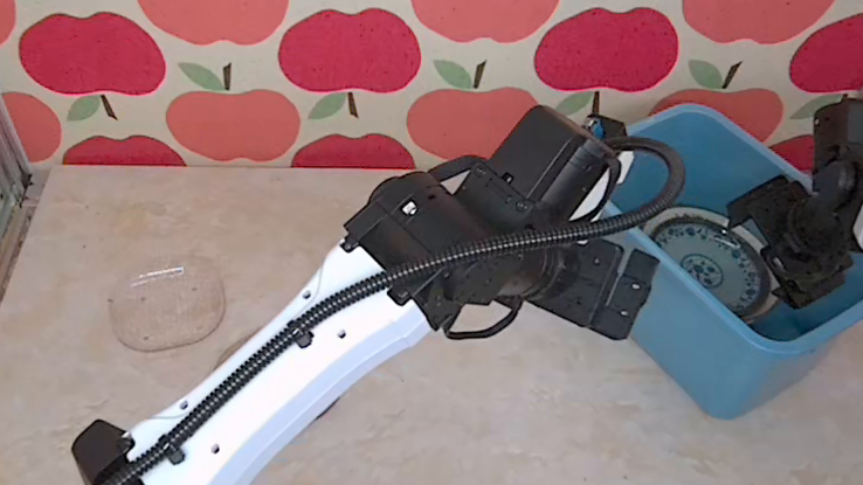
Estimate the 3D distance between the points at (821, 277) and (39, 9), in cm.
95.5
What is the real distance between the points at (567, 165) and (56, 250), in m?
0.857
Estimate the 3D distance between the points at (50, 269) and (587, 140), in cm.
83.3
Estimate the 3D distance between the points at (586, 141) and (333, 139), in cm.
73.9
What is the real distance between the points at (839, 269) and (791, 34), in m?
0.392
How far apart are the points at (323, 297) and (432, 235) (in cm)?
7.1
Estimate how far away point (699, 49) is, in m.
1.124
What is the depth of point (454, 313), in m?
0.514
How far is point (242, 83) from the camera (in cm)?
115.3
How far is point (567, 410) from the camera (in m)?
1.000
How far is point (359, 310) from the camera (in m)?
0.477
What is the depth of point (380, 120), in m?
1.202
